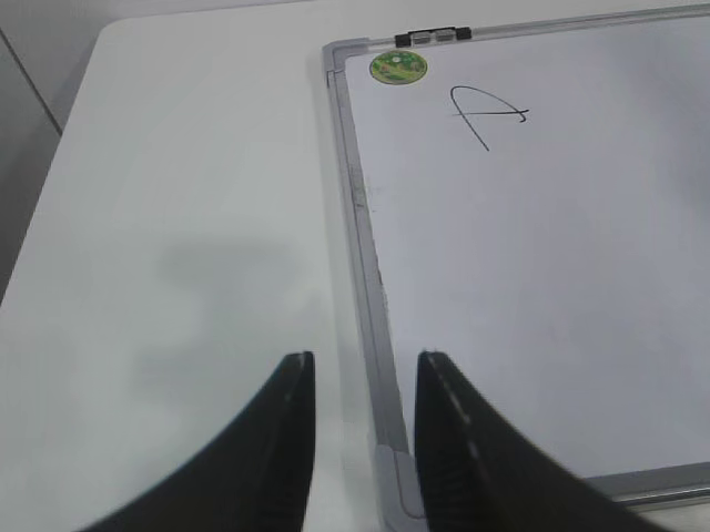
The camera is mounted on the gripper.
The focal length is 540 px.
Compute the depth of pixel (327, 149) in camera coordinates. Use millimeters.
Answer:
477 millimeters
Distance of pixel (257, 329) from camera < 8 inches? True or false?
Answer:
false
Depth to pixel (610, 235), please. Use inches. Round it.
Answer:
16 inches
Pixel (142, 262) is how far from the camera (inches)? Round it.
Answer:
16 inches
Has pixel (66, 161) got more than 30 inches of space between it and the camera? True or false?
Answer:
false
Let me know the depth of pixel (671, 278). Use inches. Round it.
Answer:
15 inches
